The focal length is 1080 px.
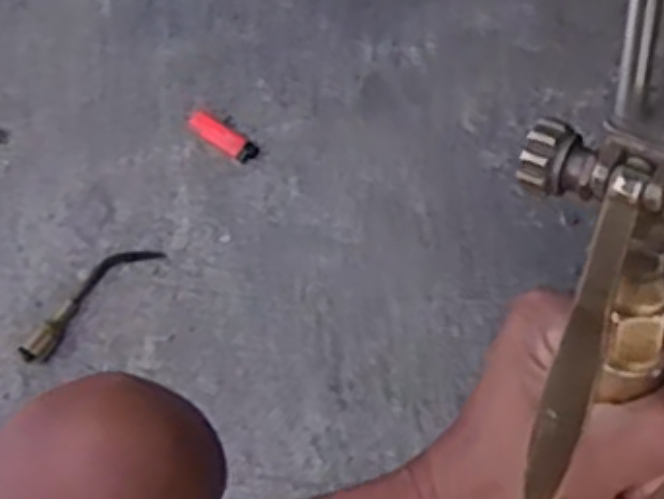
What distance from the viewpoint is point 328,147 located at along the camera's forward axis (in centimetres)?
109.4

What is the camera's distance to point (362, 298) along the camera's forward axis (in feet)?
3.27

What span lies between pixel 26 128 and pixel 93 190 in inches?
4.08

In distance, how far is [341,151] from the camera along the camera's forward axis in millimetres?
1092

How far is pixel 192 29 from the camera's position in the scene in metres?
1.16

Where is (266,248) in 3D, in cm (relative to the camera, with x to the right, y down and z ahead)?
(-6.1, -0.1, 103.3)

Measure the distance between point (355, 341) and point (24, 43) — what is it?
492mm

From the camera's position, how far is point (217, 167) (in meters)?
1.07

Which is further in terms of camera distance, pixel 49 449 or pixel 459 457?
pixel 49 449

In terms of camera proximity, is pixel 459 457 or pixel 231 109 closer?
pixel 459 457

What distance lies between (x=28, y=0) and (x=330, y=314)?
505 millimetres

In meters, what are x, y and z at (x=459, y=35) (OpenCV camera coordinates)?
(0.136, -0.228, 1.136)

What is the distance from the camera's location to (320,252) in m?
1.03

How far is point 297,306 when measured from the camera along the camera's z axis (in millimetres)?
996

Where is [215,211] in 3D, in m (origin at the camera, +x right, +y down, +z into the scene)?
(-0.110, -0.037, 1.054)

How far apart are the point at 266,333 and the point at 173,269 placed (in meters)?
0.11

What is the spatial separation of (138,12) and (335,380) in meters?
0.48

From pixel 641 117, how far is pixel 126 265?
0.81 meters

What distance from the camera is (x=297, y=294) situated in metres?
1.00

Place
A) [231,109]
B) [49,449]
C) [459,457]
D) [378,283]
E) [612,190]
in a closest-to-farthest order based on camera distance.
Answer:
[612,190], [459,457], [49,449], [378,283], [231,109]

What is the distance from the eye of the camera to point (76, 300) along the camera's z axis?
1.01m

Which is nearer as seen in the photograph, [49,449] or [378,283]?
[49,449]

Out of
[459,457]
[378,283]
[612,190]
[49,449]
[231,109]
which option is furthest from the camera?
[231,109]
